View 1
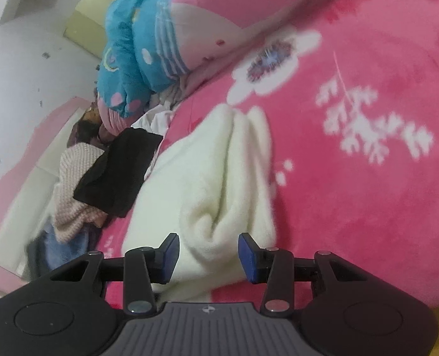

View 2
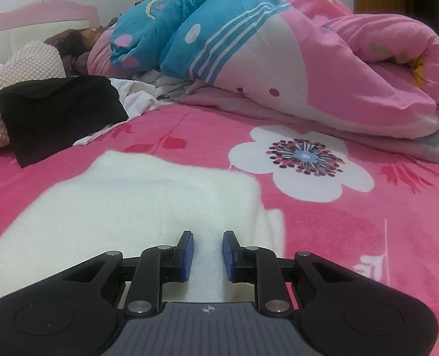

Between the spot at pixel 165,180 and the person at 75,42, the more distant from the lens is the person at 75,42.
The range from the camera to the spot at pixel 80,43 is 0.801 m.
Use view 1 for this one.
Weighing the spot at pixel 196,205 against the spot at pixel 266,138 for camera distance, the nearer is the spot at pixel 196,205.
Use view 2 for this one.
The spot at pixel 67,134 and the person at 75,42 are 0.732 m apart.
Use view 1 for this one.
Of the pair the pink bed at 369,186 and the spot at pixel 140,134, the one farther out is the spot at pixel 140,134.
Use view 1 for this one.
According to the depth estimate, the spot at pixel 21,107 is 1.200 m from the camera.
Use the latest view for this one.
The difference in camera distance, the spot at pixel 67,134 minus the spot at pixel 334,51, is 0.090 m.
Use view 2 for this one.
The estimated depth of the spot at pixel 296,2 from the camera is 0.495 m.
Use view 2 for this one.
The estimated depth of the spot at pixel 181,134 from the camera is 0.450 m.
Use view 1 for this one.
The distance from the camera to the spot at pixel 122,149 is 0.661 m.
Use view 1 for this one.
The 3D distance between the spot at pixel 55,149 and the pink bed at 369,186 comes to 1.604 m.
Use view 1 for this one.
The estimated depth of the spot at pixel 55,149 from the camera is 1.245 m.
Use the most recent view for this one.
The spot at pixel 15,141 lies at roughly 0.340 m from the camera.
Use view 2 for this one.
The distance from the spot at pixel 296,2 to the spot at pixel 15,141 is 0.769 m.
